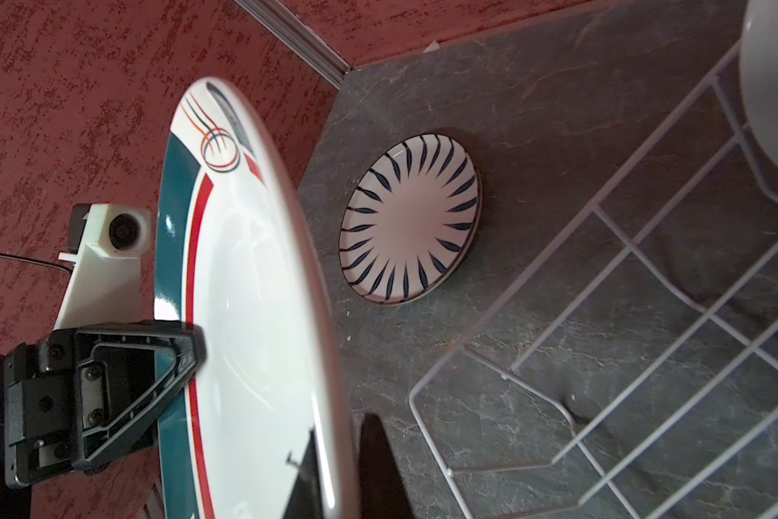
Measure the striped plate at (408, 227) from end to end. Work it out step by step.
Physical span ≈ 19.8 cm
Edge pixels: (371, 300), (451, 139)
Span in pixels = √((451 - 371)² + (300 - 139)²) = 180 px
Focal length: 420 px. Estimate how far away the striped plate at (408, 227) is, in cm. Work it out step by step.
Distance = focal length × physical span / span in pixels = 420 × 19.8 / 180 = 46.2 cm
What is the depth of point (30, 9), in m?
0.543
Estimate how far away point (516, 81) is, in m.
0.474
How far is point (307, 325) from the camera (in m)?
0.070
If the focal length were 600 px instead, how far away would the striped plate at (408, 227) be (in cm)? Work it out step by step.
Distance = focal length × physical span / span in pixels = 600 × 19.8 / 180 = 66.0 cm
